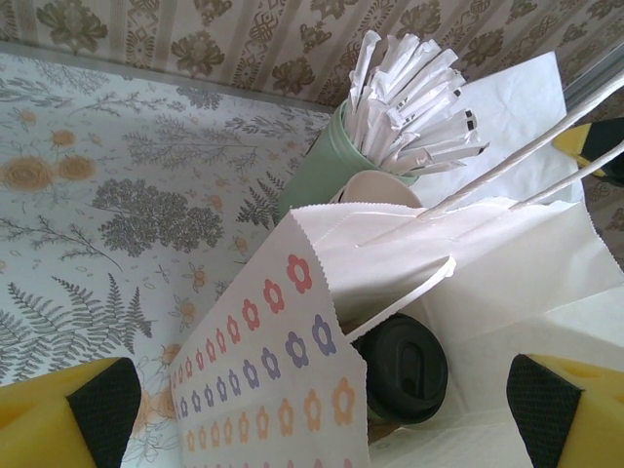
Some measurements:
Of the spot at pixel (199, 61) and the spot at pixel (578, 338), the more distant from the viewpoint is the spot at pixel (199, 61).
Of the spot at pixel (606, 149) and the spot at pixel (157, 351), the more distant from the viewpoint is the spot at pixel (606, 149).
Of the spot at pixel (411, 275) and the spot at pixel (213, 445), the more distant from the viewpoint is the spot at pixel (411, 275).
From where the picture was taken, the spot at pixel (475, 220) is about 21.5cm away.
